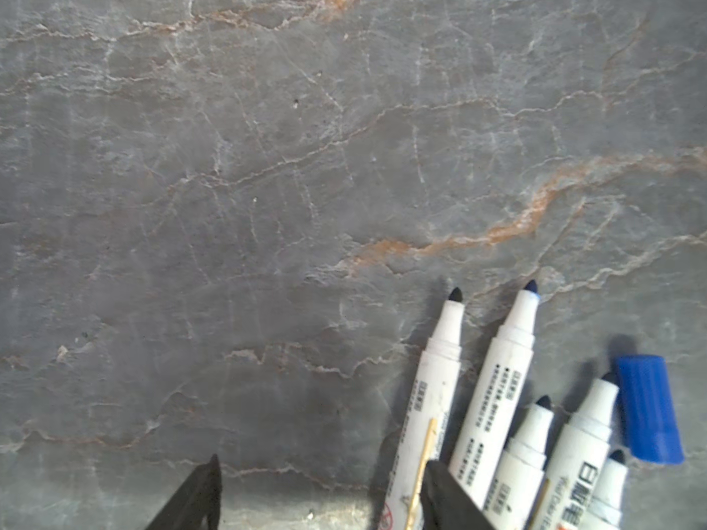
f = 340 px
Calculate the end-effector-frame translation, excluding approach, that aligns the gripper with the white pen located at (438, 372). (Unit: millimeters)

right 46 millimetres; up 10 millimetres

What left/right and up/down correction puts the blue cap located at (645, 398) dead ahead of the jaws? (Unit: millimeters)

right 121 millimetres; up 1 millimetre

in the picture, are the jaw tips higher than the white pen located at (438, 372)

no

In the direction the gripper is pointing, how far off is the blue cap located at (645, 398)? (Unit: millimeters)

30 millimetres

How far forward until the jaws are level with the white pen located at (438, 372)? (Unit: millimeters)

34 millimetres

